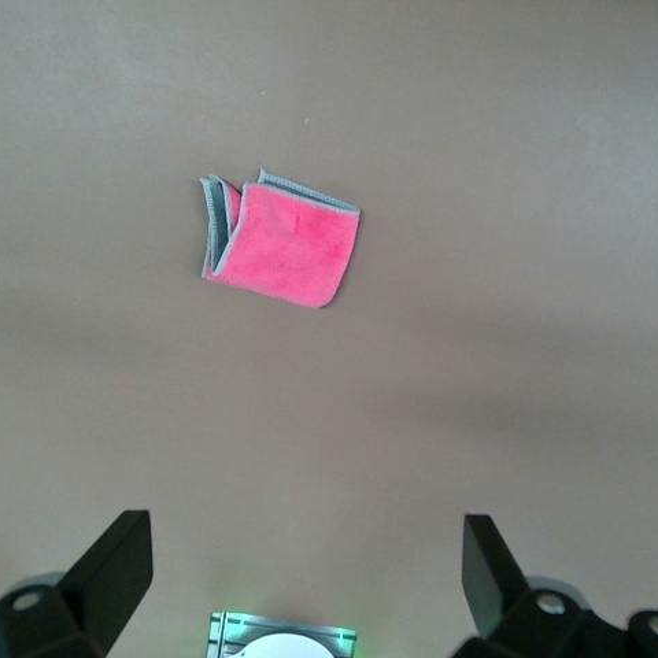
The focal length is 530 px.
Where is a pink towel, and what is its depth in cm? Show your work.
Position in the image: (281, 239)
Opposite edges: (209, 217), (349, 256)
Span in the image = √((349 - 209)² + (256 - 217)²) = 145 px
True span ≈ 14.9 cm
Depth = focal length × true span / span in the image = 530 × 14.9 / 145 = 54.5 cm
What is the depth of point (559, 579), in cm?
67.8
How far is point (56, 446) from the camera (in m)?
0.623
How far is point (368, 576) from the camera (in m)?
0.675
